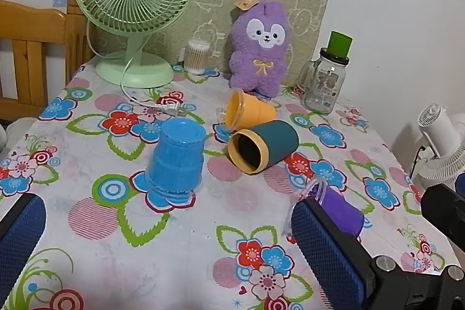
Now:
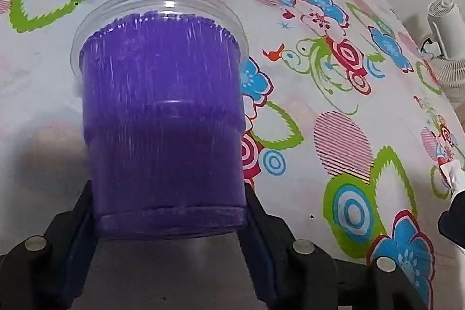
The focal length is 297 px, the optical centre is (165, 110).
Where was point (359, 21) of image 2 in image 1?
[355, 177]
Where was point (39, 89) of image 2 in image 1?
[163, 289]
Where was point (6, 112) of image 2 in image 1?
[147, 304]
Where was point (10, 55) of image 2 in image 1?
[136, 266]
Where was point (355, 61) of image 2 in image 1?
hidden
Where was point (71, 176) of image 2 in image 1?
out of view
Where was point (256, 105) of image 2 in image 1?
[285, 278]
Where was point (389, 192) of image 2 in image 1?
hidden
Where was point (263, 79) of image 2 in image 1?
[289, 260]
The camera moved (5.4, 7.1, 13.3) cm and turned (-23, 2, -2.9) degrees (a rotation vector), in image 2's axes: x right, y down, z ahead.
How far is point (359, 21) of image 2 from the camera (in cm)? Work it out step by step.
Match in image 1: (355, 177)
Lens distortion: too large to triangulate
Estimated depth ≈ 31.9 cm
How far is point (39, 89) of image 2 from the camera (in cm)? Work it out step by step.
Match in image 1: (163, 289)
Lens distortion: too large to triangulate
Estimated depth ≈ 15.6 cm
